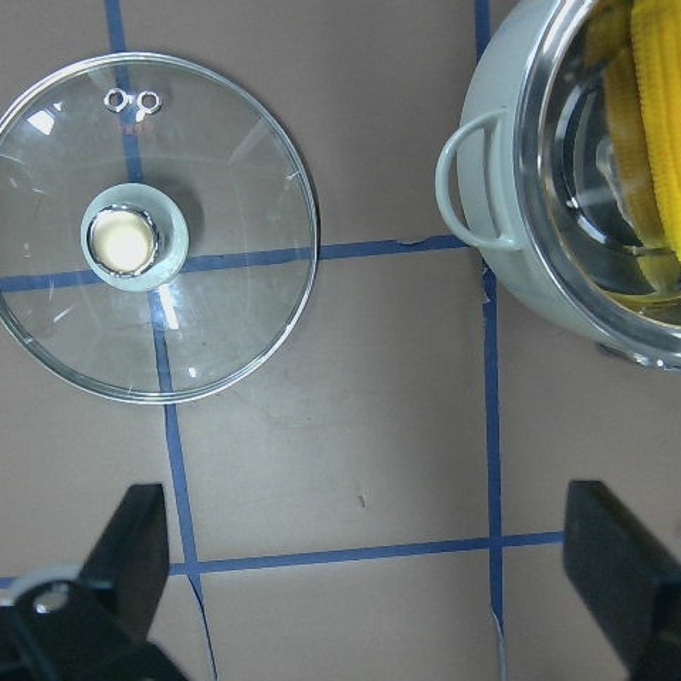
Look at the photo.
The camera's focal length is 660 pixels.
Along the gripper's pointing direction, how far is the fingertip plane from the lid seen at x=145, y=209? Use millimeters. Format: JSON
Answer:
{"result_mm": 268}
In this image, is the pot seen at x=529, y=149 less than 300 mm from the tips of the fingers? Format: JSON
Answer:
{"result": true}
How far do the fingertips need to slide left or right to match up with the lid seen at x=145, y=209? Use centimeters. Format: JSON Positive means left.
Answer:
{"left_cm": 12.3}
